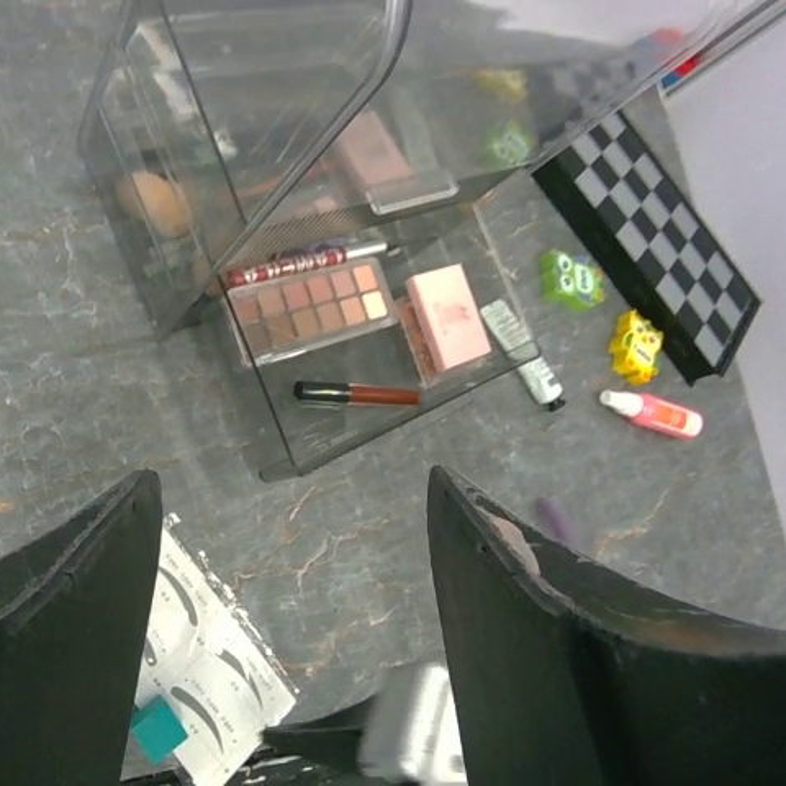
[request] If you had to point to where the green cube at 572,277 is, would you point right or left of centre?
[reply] right
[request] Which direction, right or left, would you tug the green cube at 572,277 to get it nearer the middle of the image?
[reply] left
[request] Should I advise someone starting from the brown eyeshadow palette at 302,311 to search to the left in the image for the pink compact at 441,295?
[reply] no
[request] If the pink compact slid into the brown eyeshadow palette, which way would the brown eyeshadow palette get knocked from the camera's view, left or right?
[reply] left
